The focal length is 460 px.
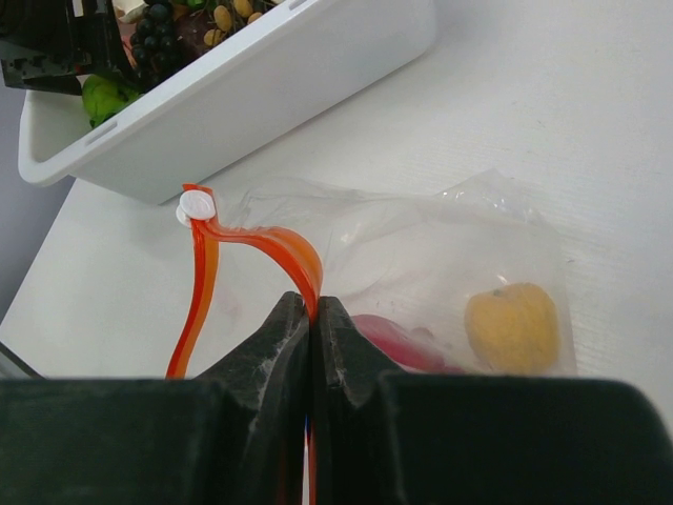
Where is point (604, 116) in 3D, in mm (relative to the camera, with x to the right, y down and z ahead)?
(208, -106, 358)

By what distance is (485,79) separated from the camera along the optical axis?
16.14 inches

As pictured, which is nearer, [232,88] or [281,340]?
[281,340]

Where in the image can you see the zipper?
(210, 263)

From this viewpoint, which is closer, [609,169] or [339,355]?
[339,355]

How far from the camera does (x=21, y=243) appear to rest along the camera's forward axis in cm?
61.8

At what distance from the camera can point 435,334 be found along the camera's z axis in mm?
357

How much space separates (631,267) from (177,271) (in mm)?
415

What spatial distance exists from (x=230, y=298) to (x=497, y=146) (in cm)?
28.3

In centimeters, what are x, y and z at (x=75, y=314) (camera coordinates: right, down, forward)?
(-31.8, 7.5, 53.7)

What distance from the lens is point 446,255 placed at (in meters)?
0.38

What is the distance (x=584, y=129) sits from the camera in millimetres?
361

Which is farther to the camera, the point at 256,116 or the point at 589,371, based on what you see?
the point at 256,116

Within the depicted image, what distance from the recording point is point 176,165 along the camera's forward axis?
1.515 feet

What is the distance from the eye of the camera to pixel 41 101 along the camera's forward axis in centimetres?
45.5

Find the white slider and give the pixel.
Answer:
(197, 205)

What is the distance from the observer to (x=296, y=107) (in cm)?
43.9

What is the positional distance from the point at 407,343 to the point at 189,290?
0.24m
